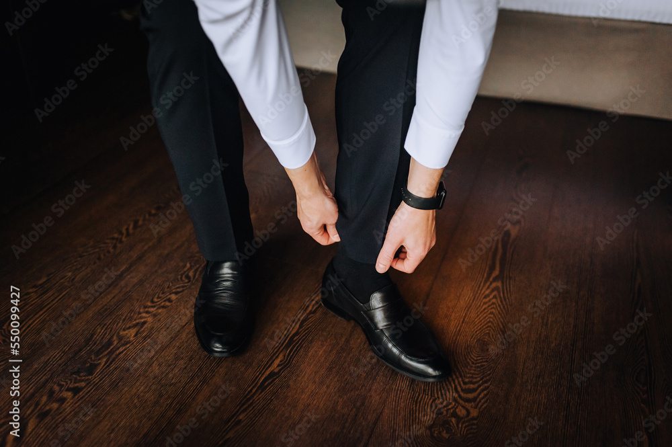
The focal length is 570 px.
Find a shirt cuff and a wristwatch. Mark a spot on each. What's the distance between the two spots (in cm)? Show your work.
Shirt cuff: at (295, 145), depth ≈ 94.4 cm
Wristwatch: at (424, 199), depth ≈ 97.5 cm
Offset in the image plane ≈ 23.4 cm
Depth offset = 97.5 - 94.4 = 3.1 cm
Straight-line distance = √(offset in the image plane² + depth offset²) = √(23.4² + 3.1²) = 23.6 cm
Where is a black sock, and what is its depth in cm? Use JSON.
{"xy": [359, 276], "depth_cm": 115.4}
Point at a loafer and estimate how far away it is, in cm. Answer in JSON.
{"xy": [390, 328], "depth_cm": 113.2}
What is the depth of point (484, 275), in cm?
132.7
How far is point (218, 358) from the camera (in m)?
1.127
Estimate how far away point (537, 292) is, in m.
1.287
